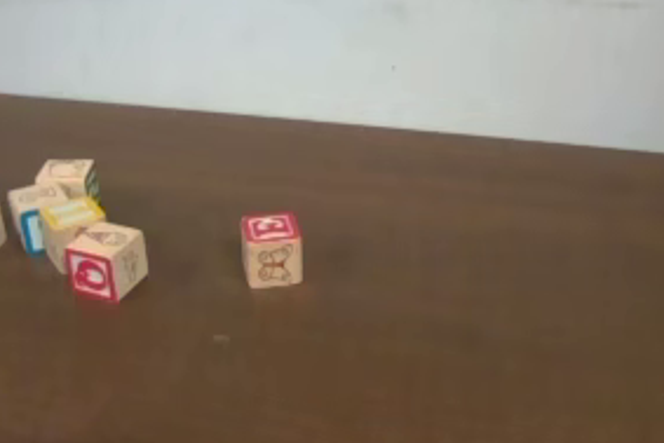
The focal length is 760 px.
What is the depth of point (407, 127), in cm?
63.3
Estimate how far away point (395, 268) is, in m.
0.447
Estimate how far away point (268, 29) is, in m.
0.610
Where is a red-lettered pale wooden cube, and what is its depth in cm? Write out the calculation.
Location: (273, 230)
Edges: (272, 214), (272, 287)
Size in the image = 287 − 214 = 73 px
Actual size ≈ 4.0 cm
Distance = focal length × actual size ÷ size in the image = 760 × 4.0 ÷ 73 = 41.6 cm
